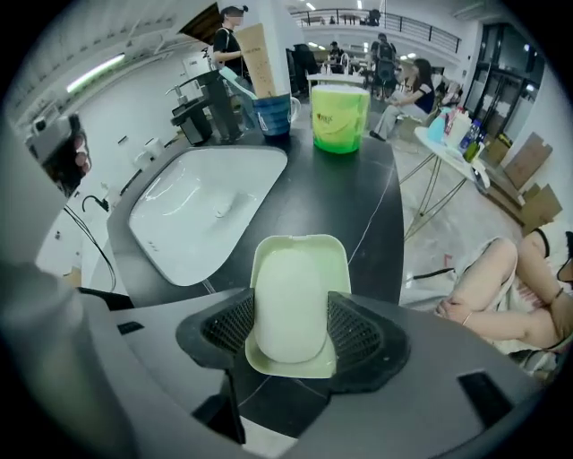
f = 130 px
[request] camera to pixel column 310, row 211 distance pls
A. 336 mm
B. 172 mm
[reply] B.
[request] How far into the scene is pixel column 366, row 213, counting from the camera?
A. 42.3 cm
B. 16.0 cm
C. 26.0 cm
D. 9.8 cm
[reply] B.
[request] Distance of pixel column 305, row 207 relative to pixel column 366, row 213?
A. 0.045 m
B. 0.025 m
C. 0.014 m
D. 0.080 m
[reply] D.
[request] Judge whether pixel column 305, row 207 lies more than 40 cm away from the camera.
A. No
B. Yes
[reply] A.
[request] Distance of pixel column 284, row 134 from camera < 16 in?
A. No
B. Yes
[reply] B.
